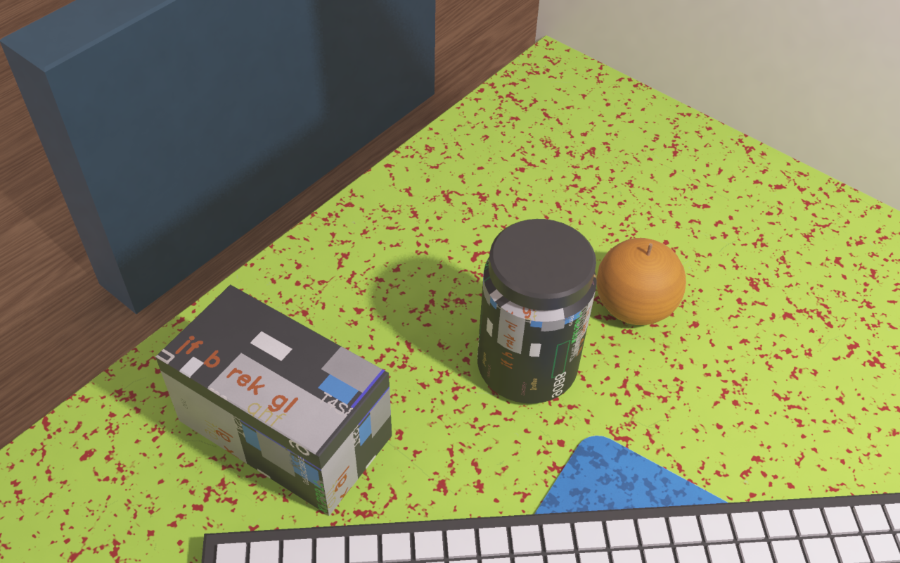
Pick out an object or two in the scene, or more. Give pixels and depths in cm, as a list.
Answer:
- jar (535, 310): 56.3 cm

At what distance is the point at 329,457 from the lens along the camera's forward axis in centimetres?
54.1

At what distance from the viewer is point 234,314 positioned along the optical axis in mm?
589

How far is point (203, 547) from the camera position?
1.817 feet

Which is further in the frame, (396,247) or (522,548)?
(396,247)

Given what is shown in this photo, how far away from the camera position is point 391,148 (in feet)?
6.096

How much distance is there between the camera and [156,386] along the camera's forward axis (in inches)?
25.28

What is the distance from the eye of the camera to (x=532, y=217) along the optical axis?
0.751 meters

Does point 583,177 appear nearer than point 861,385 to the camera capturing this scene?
No

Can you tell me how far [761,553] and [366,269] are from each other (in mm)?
335

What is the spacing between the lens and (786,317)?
2.269ft

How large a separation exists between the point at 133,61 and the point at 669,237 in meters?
0.866

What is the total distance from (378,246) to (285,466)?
0.703ft

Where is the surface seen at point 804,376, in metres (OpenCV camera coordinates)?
(0.245, 0.066, 0.658)

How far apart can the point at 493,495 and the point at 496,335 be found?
0.330ft

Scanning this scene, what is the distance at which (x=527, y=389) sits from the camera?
62.0cm

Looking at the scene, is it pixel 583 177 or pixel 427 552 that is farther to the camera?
pixel 583 177

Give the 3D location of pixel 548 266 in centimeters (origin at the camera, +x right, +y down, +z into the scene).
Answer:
(5.8, -0.9, 56.5)
